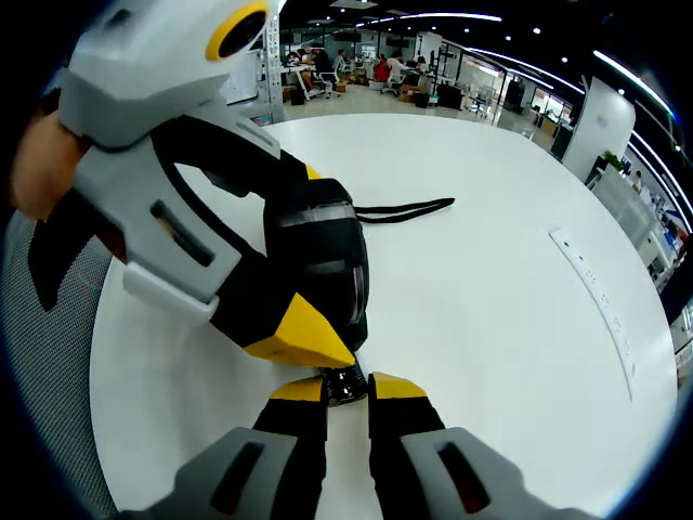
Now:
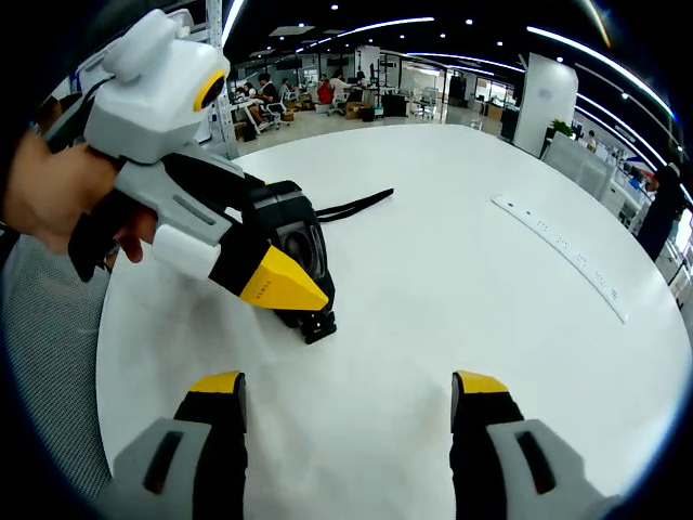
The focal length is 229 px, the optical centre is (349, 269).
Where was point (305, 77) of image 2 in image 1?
[363, 52]
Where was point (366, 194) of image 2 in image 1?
[422, 197]
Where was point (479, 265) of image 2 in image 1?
[526, 315]
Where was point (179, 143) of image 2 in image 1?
[192, 107]
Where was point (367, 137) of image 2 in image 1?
[421, 126]
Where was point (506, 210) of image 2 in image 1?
[561, 249]
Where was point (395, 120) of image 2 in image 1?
[448, 112]
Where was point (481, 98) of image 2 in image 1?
[537, 108]
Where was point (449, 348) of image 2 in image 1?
[476, 411]
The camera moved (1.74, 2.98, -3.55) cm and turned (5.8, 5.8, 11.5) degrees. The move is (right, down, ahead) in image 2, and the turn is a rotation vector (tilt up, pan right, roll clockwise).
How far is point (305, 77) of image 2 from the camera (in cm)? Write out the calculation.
Same point in image 1: (363, 52)
Lens distortion: too large to triangulate
Depth ≈ 434.0 cm
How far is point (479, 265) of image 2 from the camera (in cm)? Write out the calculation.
Same point in image 1: (526, 315)
Lens distortion: too large to triangulate
Depth ≈ 20.0 cm
